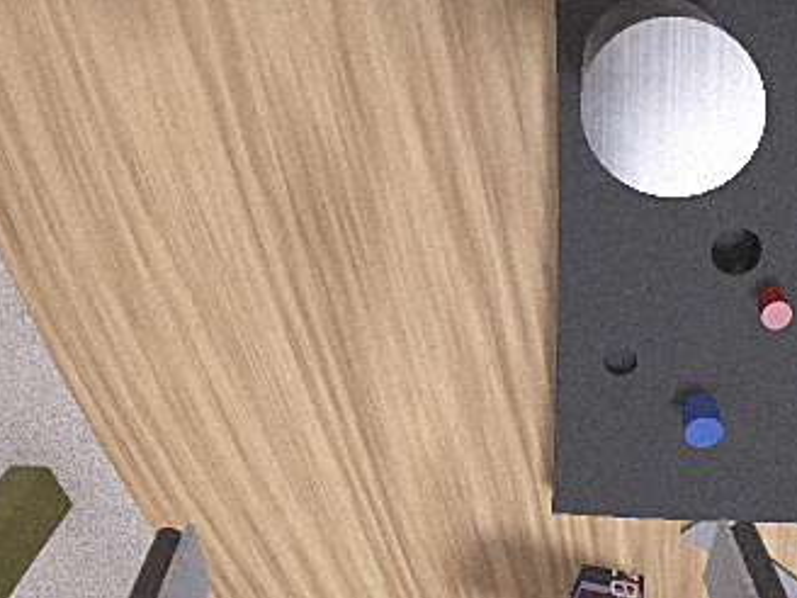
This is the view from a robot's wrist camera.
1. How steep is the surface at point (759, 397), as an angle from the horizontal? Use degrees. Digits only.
0
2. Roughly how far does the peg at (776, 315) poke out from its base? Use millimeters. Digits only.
9
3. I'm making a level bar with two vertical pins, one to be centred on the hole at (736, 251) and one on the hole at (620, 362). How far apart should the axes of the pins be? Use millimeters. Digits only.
55
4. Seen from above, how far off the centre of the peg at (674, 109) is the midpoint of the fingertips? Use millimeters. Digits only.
65
